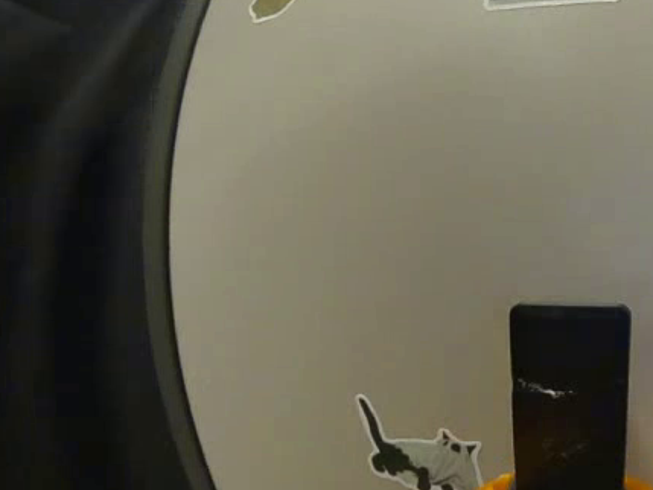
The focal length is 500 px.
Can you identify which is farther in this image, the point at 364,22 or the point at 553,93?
the point at 364,22

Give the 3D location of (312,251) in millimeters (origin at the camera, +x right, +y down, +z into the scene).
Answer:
(-6, 3, 210)

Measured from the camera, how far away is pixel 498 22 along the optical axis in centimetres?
16.2

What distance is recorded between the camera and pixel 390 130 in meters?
0.19

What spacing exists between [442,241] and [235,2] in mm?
207

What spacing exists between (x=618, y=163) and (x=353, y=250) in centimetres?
10.8

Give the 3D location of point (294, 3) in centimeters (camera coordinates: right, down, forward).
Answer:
(-3.1, -13.7, 22.9)

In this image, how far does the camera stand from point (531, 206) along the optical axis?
0.502 ft

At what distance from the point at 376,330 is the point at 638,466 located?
0.381 ft

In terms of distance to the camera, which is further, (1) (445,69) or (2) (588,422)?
(1) (445,69)

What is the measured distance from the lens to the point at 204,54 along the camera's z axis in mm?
260

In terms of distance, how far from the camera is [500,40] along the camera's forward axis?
16.1 centimetres

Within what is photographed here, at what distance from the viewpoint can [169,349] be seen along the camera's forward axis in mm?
264

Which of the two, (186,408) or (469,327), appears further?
(186,408)

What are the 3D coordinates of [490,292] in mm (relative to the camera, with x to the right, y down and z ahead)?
(57, 19, 163)

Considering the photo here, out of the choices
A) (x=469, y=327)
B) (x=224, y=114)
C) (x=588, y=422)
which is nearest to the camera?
(x=588, y=422)

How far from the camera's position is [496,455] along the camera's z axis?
0.542ft

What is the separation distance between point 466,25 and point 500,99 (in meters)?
0.04

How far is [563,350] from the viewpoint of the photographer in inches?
4.19

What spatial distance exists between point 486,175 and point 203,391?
0.20 metres

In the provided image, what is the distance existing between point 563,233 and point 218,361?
188 millimetres

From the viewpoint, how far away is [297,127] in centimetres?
21.7

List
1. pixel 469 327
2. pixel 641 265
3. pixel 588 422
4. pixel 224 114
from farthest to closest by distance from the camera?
1. pixel 224 114
2. pixel 469 327
3. pixel 641 265
4. pixel 588 422
